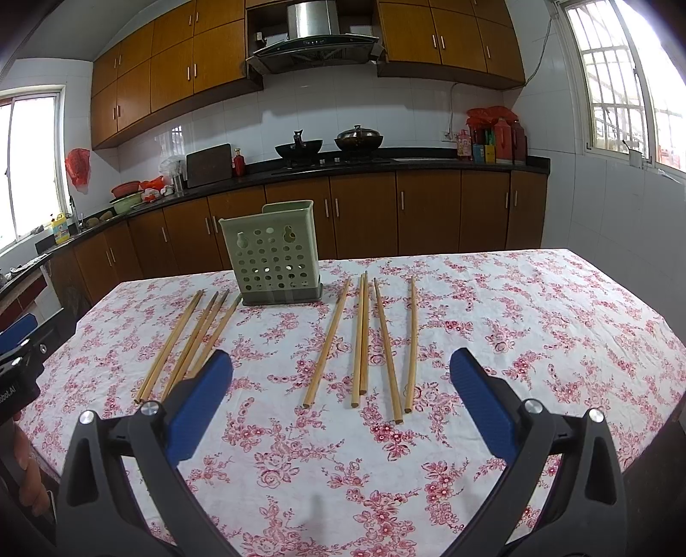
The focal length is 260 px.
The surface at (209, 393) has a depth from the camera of 86 millimetres.
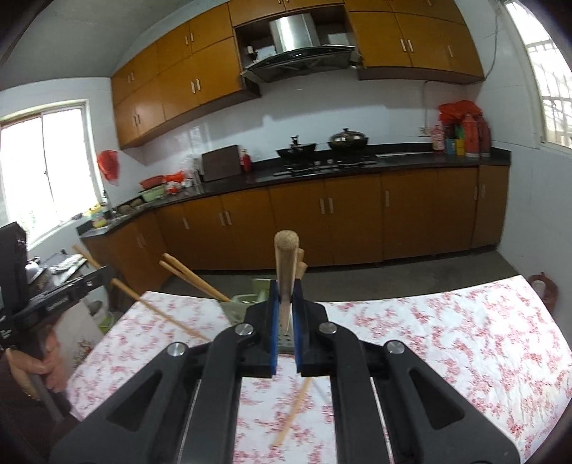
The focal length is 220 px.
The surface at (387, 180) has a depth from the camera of 1262 millimetres.
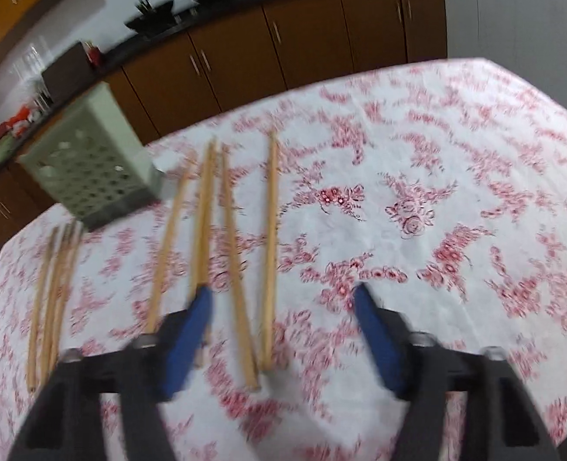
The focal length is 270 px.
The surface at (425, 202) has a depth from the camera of 192 millimetres.
